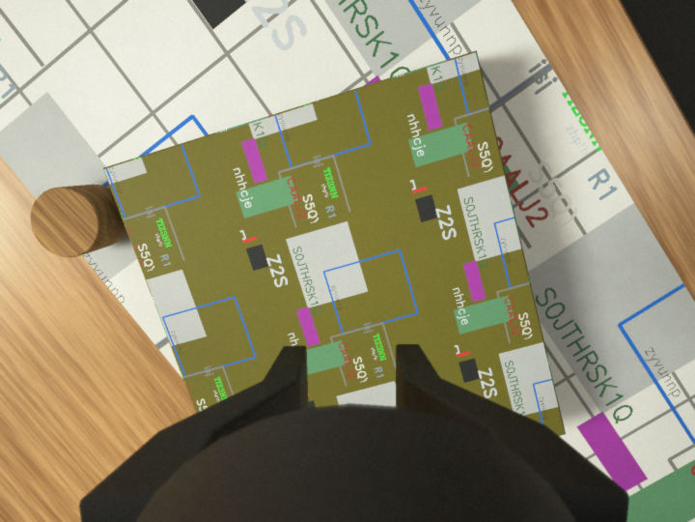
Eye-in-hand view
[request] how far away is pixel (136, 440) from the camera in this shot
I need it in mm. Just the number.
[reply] 277
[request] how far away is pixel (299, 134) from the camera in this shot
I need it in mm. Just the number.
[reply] 219
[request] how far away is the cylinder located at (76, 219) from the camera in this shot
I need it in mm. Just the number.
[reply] 224
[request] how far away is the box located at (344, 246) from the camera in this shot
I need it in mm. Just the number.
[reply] 228
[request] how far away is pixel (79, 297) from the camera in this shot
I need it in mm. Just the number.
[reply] 262
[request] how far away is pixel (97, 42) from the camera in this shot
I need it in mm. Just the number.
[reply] 236
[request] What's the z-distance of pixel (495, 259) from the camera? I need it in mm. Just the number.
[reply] 227
